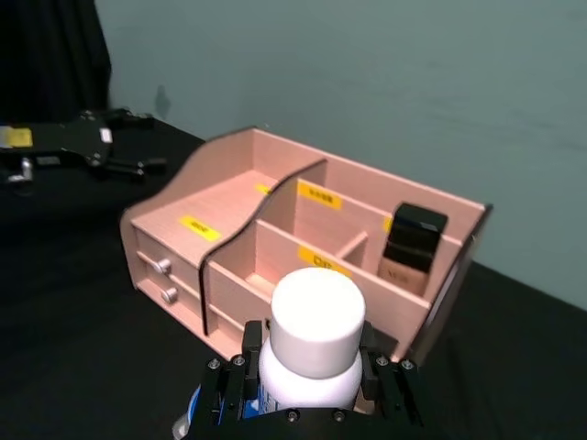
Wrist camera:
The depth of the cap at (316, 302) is 12.9 cm.
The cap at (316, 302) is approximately 3.1 cm in width.
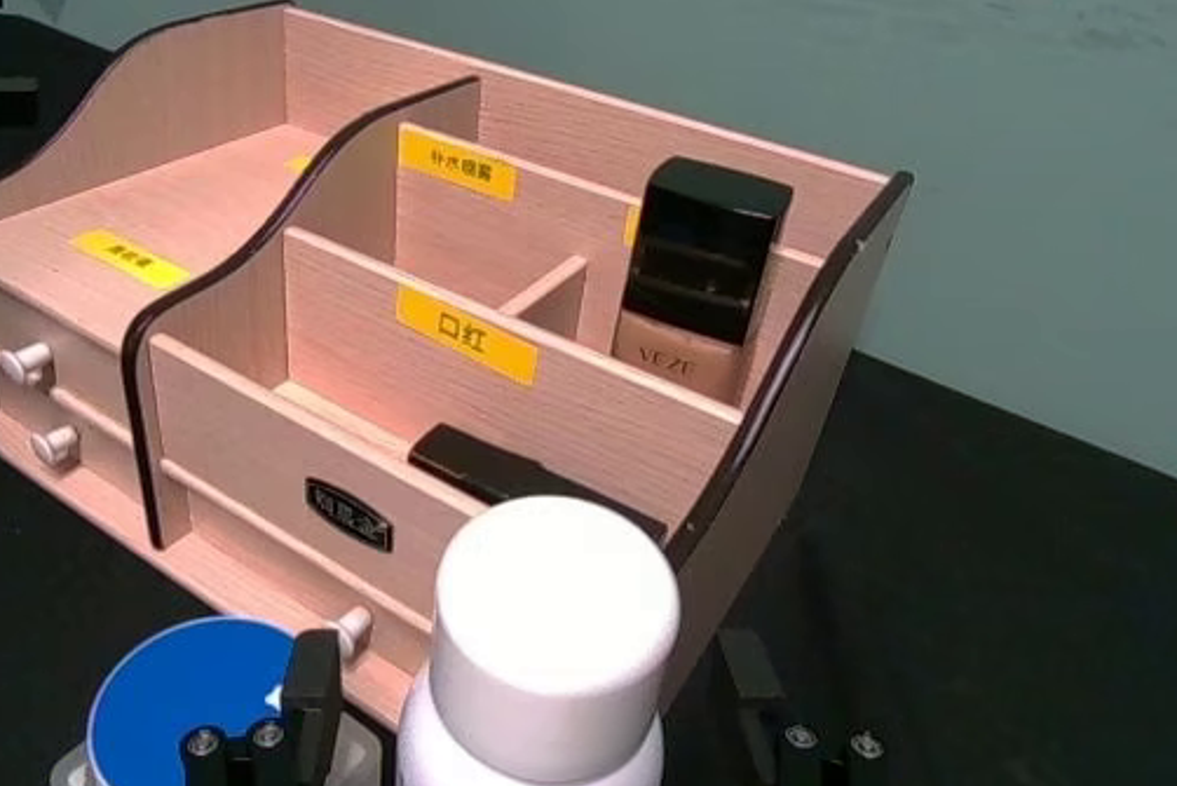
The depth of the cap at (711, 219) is 24.4 cm.
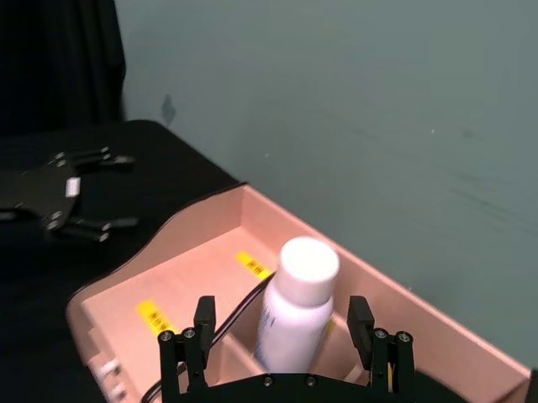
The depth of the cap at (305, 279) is 17.8 cm.
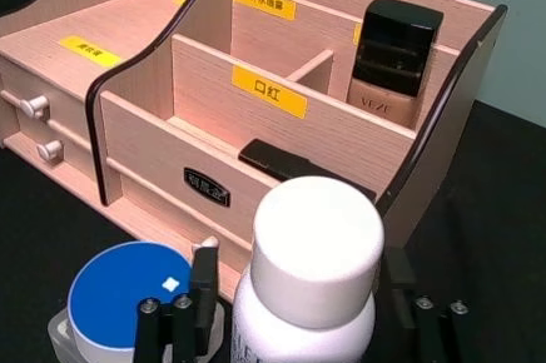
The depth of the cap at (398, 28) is 24.5 cm.
